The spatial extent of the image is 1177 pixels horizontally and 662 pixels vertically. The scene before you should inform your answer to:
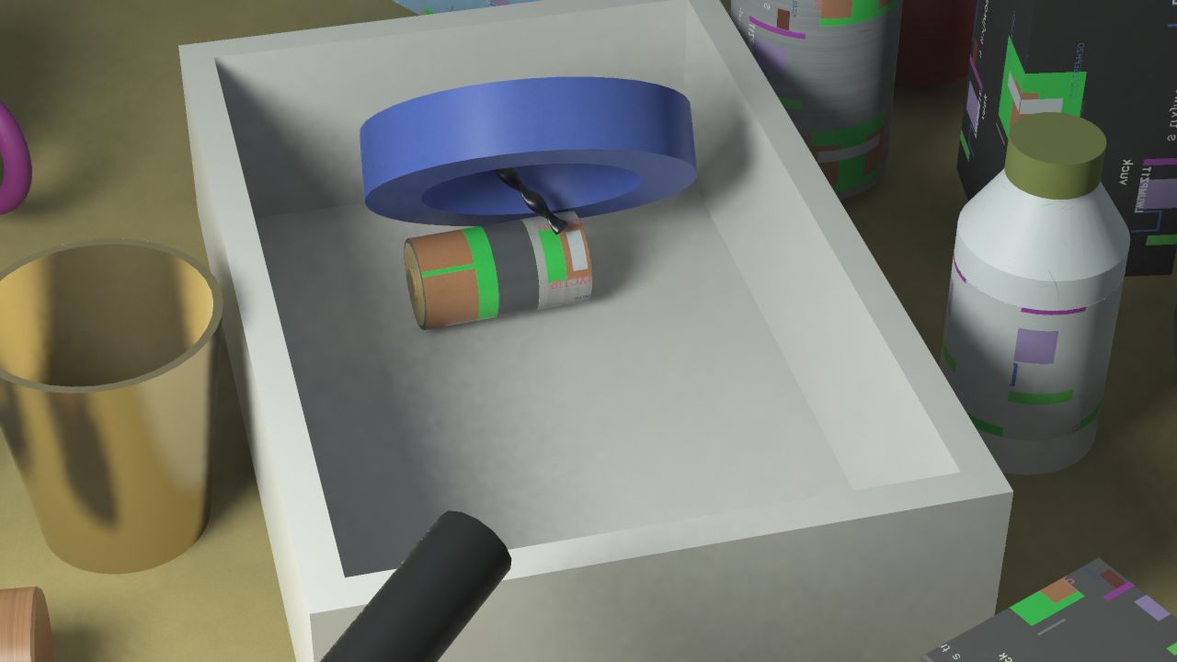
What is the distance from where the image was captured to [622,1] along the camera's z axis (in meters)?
0.880

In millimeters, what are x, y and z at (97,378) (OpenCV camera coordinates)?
(-159, 15, 764)

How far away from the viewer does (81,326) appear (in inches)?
29.67

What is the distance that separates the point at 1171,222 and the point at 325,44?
1.032ft

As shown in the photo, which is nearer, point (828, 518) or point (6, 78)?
point (828, 518)

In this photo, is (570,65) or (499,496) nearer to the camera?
(499,496)

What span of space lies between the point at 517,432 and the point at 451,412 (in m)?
0.025

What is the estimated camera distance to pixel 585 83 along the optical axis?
2.488 feet

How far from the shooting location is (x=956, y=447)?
67.9cm

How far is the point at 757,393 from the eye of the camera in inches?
31.96

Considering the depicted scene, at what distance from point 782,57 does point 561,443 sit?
0.175 m

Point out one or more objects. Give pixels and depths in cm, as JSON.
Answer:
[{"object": "cup", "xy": [123, 439], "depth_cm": 70.0}]

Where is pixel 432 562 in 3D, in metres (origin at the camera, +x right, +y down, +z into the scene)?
(-0.038, 0.056, 0.571)

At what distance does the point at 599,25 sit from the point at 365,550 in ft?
0.781

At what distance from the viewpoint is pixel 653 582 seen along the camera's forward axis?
0.650m

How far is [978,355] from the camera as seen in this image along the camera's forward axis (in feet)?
2.502

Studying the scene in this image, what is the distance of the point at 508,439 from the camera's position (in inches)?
31.16

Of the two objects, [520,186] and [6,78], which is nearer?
[520,186]
